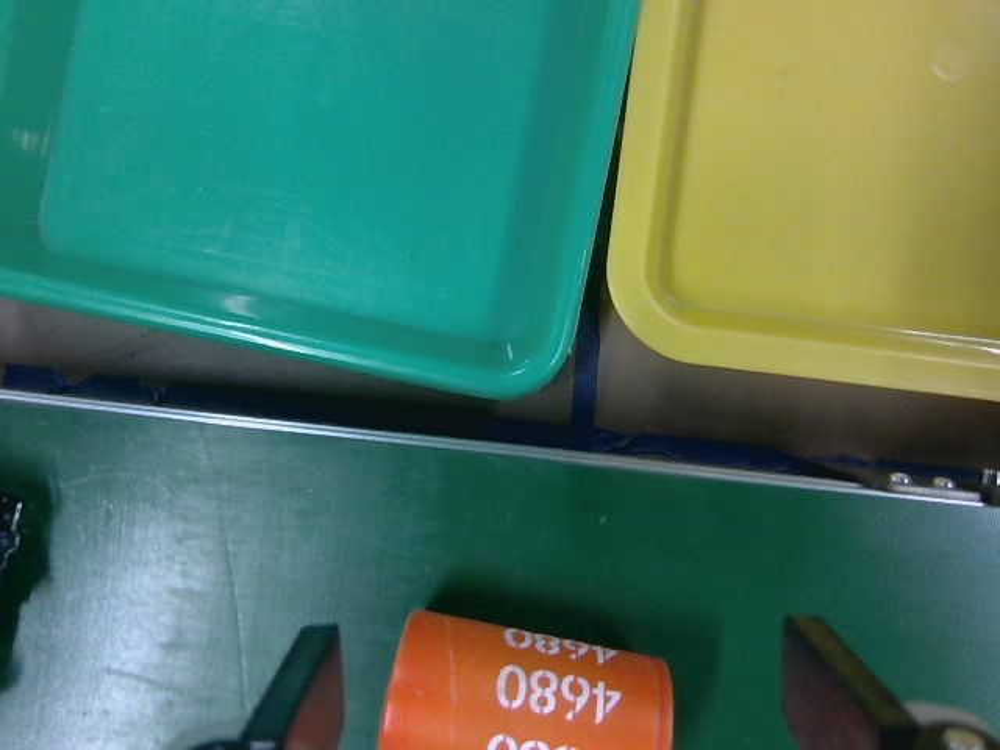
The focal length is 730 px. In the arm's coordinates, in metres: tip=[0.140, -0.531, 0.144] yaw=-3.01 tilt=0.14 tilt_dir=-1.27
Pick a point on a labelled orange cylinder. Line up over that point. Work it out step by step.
Labelled orange cylinder: pixel (474, 686)
Spot straight below the gripper: (546, 557)
Error right in the picture ≈ -0.021 m
Error up in the picture ≈ -0.029 m
Picture right, in the arm's axes = (cos(yaw), sin(yaw)) = (cos(-3.01), sin(-3.01)) = (-0.991, -0.131)
Picture up, in the arm's axes = (-sin(yaw), cos(yaw)) = (0.131, -0.991)
Move = error right * picture right + error up * picture up = -0.021 * (-0.991, -0.131) + (-0.029) * (0.131, -0.991) = (0.017, 0.031) m
New position = tip + move = (0.140, -0.531) + (0.017, 0.031) = (0.157, -0.500) m
Distance to move = sqrt(0.017^2 + 0.031^2) = 0.035 m
Lined up before moving (within 0.02 m)? 0.035 >= 0.02, so no
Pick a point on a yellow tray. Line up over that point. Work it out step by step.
Yellow tray: pixel (807, 230)
Spot straight below the gripper: (546, 557)
Error right in the picture ≈ 0.111 m
Error up in the picture ≈ 0.120 m
Picture right, in the arm's axes = (cos(yaw), sin(yaw)) = (cos(-3.01), sin(-3.01)) = (-0.991, -0.131)
Picture up, in the arm's axes = (-sin(yaw), cos(yaw)) = (0.131, -0.991)
Move = error right * picture right + error up * picture up = 0.111 * (-0.991, -0.131) + 0.120 * (0.131, -0.991) = (-0.094, -0.133) m
New position = tip + move = (0.140, -0.531) + (-0.094, -0.133) = (0.046, -0.664) m
Distance to move = sqrt((-0.094)^2 + (-0.133)^2) = 0.163 m
Lined up before moving (within 0.02 m)? 0.163 >= 0.02, so no
